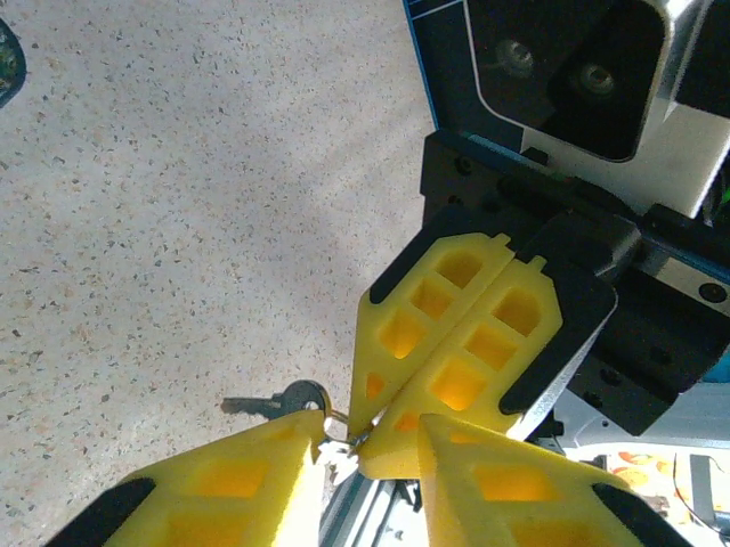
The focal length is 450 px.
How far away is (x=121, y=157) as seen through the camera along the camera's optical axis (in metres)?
0.222

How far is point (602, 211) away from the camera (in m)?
0.119

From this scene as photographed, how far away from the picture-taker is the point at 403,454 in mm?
102

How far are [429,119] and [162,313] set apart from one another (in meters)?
0.483

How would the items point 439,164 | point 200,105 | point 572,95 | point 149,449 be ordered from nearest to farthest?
point 572,95, point 439,164, point 149,449, point 200,105

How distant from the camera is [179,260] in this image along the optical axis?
0.809 ft

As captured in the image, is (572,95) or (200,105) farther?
(200,105)

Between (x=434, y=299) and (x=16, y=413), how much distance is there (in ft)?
0.573

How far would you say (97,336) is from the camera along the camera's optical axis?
0.205 m

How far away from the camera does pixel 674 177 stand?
0.377ft

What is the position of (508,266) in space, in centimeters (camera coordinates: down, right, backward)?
(-0.2, 3.7, -11.4)

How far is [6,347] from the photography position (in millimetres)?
174

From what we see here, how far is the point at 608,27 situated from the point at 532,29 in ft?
0.050

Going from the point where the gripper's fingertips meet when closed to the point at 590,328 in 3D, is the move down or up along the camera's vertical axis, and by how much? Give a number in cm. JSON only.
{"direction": "up", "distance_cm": 2.1}

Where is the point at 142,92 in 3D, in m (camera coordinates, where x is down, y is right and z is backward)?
(-0.096, -0.119, -0.235)

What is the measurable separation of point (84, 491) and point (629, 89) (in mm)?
246

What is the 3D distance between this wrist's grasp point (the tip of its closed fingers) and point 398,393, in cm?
1.6

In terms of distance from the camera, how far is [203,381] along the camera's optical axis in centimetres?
25.4

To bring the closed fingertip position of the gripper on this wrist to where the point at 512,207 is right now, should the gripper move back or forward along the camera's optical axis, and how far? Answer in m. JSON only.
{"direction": "forward", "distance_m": 0.035}

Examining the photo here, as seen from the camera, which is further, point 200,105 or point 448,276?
point 200,105

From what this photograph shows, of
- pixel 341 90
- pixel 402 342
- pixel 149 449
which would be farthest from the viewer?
pixel 341 90

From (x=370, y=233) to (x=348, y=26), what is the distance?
0.671 feet

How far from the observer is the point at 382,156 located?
1.559ft

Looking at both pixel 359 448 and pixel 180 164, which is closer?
pixel 359 448

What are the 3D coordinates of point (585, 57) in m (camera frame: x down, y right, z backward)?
(-0.042, 0.043, -0.086)

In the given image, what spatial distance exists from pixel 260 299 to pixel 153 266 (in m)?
0.081

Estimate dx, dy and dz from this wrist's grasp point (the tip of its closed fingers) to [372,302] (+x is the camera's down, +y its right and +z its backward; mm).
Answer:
(-26, 1, -26)
